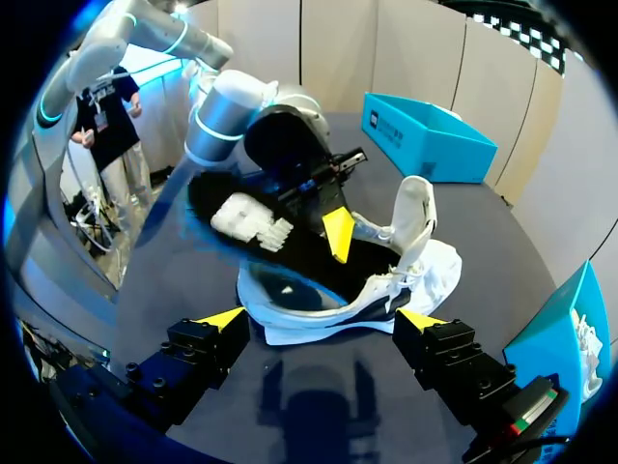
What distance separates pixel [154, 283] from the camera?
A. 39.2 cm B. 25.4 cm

B

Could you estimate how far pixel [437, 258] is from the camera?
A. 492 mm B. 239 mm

B

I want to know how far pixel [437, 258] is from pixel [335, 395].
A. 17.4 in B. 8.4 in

B

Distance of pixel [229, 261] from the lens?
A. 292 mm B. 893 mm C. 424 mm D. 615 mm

A

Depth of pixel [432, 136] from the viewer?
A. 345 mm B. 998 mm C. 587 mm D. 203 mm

A

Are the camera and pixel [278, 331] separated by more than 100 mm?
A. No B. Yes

B

